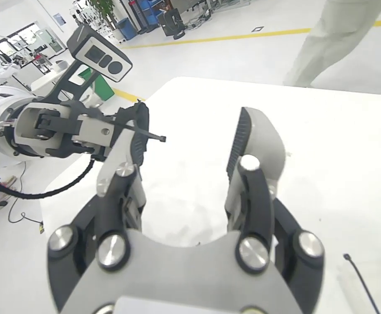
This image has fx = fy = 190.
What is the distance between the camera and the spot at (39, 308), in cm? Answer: 127.6 centimetres.
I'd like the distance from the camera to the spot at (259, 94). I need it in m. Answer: 0.441 metres.
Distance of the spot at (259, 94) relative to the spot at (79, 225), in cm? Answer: 46.0 centimetres.
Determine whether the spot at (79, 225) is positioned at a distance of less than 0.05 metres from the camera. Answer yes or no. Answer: No.
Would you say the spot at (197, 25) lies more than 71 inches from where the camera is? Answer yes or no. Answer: Yes.
